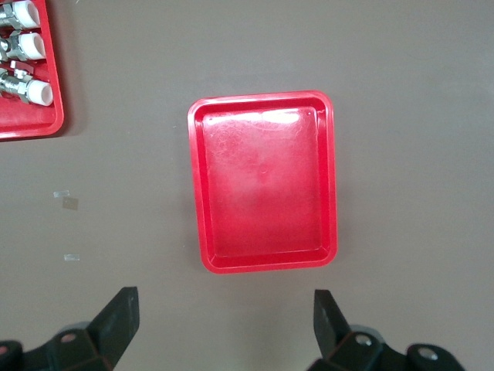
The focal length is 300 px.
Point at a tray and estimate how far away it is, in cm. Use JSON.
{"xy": [263, 147], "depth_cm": 57.4}
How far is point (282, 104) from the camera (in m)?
0.554
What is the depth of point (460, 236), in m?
0.605
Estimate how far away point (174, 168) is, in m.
0.578
